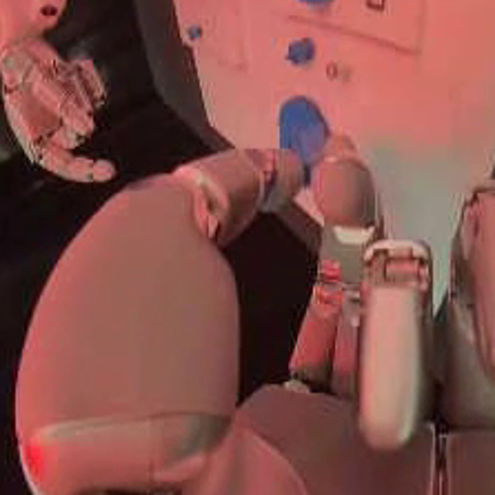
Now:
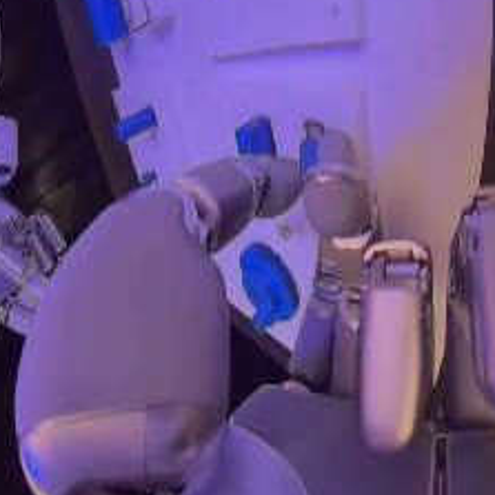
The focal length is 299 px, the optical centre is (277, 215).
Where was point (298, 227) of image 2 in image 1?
[346, 72]
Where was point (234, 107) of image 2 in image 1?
out of view
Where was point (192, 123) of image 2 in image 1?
out of view
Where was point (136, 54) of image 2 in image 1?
out of view
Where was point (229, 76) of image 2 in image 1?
out of view
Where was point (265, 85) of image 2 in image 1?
out of view
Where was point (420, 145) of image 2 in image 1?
out of view
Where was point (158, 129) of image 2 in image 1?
out of view
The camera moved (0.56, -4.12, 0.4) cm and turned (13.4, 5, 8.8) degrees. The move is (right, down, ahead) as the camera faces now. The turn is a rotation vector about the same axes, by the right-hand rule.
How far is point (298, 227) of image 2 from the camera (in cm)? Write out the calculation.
In image 1: (346, 72)
Lens distortion: too large to triangulate
Depth ≈ 19.8 cm
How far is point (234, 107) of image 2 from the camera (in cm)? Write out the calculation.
In image 1: out of view, so can't triangulate
Depth ≈ 18.9 cm
